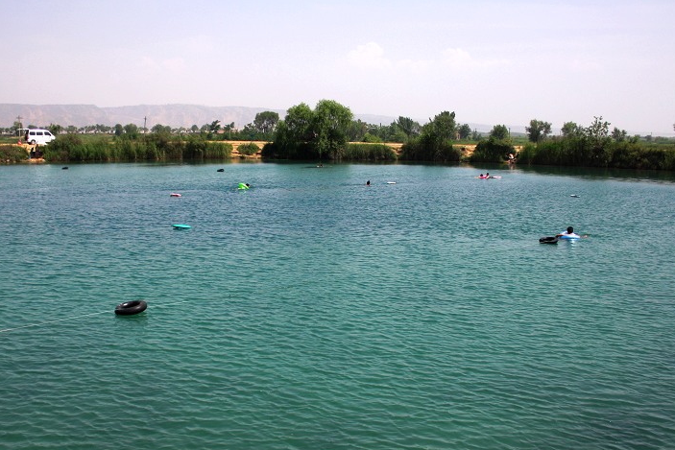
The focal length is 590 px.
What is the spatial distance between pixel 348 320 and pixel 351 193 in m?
44.0

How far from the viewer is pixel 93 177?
75.4 meters

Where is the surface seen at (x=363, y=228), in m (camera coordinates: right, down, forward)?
(1.69, 0.29, 39.62)

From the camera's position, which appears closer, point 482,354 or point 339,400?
point 339,400

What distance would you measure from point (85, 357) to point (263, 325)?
18.1ft

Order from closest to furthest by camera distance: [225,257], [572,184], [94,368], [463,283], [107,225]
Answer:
[94,368]
[463,283]
[225,257]
[107,225]
[572,184]

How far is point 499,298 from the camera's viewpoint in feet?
74.2

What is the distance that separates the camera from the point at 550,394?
14488mm

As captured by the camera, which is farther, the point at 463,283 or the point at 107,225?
the point at 107,225

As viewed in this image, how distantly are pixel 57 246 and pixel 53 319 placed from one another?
13416 mm

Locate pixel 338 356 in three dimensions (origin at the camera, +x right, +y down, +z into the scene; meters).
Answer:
(0.01, 3.73, 16.58)

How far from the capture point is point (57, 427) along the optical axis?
12246mm

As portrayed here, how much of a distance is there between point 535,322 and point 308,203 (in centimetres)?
3516

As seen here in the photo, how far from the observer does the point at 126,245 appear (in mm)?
31622

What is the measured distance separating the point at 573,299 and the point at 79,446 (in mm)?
18219

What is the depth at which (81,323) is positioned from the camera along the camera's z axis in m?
18.7

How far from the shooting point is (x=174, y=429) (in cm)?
1234

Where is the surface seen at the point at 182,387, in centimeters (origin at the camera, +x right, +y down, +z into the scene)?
(-386, 405, 1435)

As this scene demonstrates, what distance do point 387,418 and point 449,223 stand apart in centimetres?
2998

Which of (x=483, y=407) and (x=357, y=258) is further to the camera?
(x=357, y=258)

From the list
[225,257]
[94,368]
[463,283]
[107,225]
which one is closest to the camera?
[94,368]

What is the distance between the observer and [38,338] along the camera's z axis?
17.3 metres

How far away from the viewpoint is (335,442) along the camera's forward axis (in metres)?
12.0
